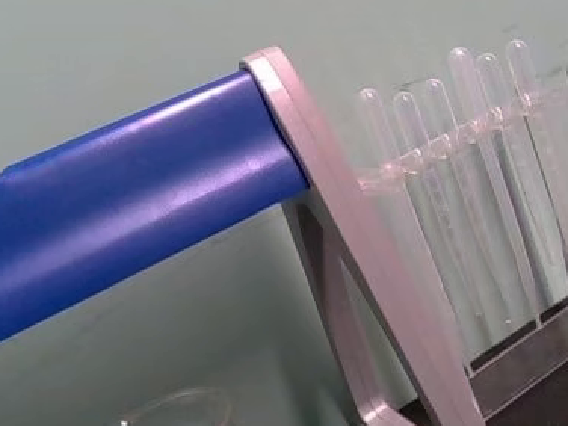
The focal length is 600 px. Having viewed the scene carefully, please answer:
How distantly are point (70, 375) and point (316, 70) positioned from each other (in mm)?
313

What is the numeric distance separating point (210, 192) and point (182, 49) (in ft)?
0.708

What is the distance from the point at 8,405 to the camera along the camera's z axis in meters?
0.440

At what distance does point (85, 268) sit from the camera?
0.930 ft

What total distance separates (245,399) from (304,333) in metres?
0.074

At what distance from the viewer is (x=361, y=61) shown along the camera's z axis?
1.718 feet

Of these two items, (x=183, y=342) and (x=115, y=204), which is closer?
(x=115, y=204)

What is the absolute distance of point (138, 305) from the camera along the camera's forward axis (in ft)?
1.525

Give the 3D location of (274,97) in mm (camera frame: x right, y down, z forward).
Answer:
(-5, -59, 308)

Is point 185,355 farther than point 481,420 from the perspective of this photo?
Yes

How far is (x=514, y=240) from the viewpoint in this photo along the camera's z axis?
548 millimetres

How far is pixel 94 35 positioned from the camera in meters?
0.455

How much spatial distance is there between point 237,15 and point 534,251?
34.7cm

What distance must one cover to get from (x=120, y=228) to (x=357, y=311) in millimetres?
235

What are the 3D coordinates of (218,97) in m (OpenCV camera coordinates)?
(-0.033, -0.059, 0.309)

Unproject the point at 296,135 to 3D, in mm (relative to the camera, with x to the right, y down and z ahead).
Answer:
(7, -40, 309)

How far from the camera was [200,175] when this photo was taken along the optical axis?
30.1cm

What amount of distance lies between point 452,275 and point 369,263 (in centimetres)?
23.7

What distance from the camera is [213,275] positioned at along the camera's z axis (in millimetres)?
482

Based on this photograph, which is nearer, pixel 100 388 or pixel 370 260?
pixel 370 260

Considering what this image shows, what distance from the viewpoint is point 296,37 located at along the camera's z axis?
504mm
